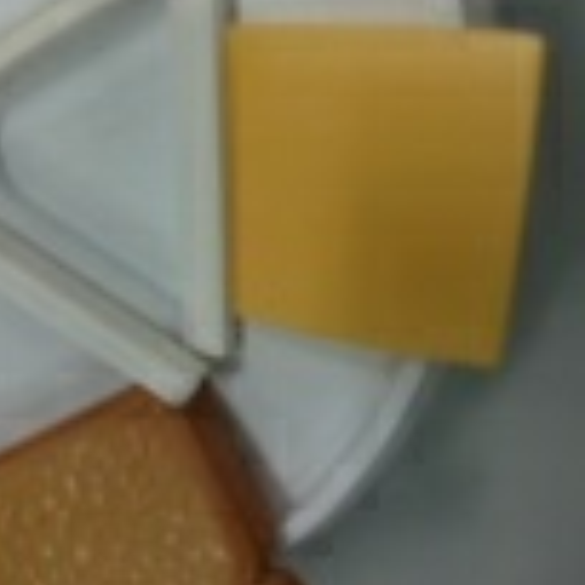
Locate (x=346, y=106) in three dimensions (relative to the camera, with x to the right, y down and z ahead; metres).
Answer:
(0.011, -0.036, 0.170)

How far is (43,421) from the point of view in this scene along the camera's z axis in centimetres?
22.7

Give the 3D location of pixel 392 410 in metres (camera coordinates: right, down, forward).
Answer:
(0.022, 0.026, 0.191)

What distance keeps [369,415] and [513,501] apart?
118 millimetres

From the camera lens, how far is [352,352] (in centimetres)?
19.7

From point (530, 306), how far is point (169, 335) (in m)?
0.128

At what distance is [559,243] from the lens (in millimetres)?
265

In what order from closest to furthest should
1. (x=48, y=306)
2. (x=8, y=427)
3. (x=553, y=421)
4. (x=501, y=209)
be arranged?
1. (x=501, y=209)
2. (x=48, y=306)
3. (x=8, y=427)
4. (x=553, y=421)

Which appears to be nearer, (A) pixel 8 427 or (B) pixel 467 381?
(A) pixel 8 427

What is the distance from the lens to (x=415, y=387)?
18.7cm

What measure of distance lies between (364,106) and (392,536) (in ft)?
0.622

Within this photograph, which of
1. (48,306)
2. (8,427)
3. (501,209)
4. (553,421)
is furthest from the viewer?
(553,421)

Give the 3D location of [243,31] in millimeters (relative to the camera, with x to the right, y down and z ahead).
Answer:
(-9, -51, 176)

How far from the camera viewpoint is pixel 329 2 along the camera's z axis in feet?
0.564

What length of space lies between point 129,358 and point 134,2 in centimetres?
7.3

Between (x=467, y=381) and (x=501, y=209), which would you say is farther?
(x=467, y=381)

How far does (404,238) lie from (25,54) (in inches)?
3.23

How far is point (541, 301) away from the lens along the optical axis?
10.71 inches

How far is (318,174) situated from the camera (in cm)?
17.8

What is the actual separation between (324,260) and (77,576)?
104mm

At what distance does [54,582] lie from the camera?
0.726 ft

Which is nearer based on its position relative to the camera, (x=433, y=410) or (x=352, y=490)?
(x=352, y=490)

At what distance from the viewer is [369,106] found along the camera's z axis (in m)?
0.168
